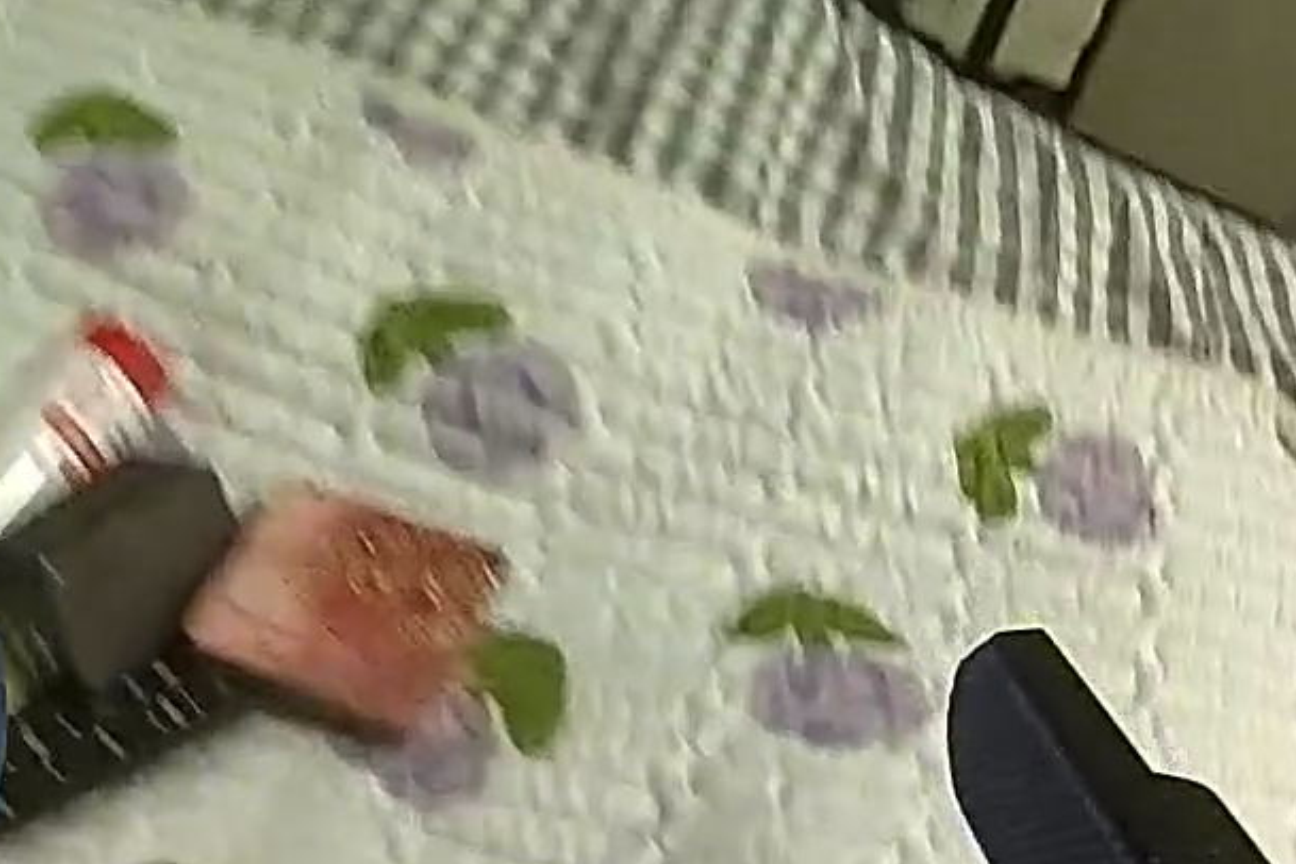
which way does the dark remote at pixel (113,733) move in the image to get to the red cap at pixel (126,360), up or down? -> up
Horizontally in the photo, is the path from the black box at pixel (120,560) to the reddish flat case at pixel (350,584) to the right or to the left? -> right
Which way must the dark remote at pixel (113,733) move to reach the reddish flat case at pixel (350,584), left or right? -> right
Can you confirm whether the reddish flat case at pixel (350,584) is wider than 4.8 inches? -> No.
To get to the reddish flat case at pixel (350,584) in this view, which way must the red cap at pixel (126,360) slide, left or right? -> right
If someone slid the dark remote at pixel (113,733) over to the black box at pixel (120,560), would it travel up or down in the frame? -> up
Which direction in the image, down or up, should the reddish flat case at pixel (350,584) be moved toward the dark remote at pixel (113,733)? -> down
